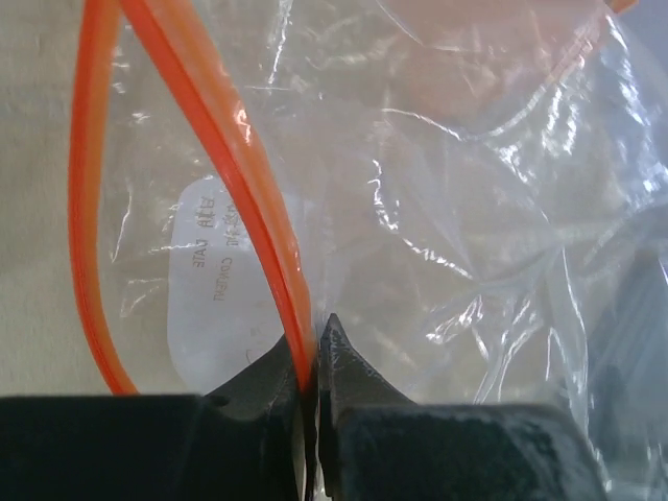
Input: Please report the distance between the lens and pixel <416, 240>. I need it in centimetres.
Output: 25.5 centimetres
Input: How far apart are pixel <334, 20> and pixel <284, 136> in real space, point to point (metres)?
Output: 0.076 metres
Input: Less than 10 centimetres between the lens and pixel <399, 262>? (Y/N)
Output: N
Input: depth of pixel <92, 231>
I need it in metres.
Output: 0.162 metres
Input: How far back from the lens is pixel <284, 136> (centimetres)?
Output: 21.7 centimetres
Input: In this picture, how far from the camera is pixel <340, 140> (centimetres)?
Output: 23.5 centimetres
